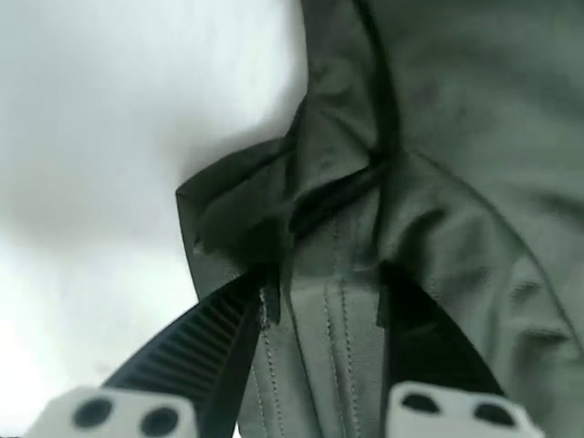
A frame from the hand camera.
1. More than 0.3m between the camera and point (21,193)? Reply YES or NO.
NO
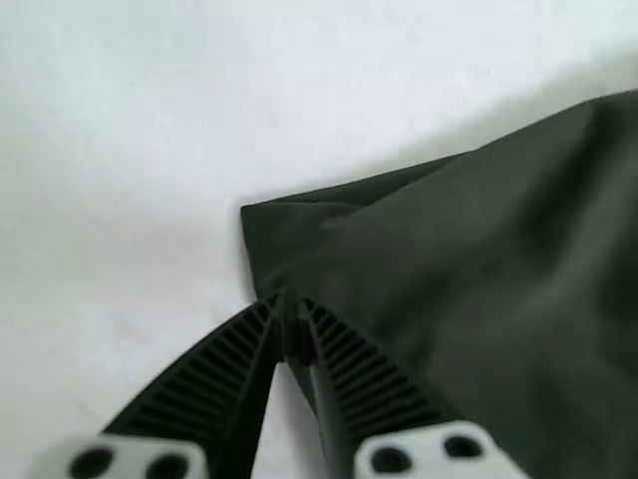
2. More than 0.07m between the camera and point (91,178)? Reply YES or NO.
YES
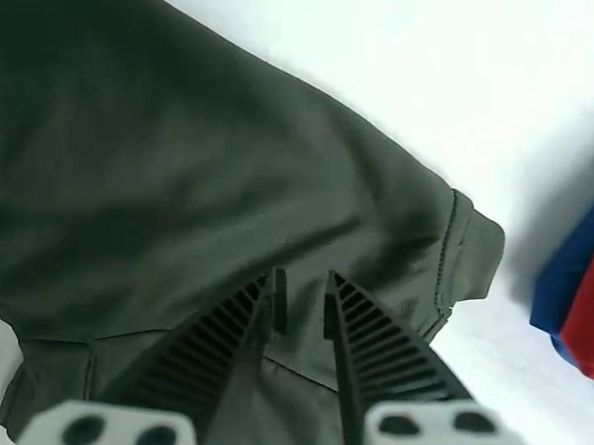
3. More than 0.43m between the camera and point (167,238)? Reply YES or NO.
NO
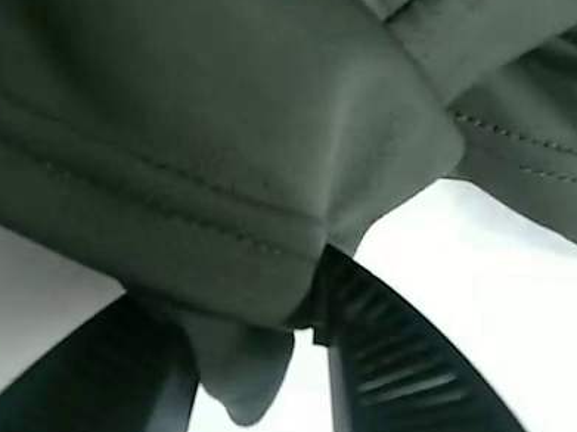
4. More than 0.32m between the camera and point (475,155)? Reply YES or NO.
NO
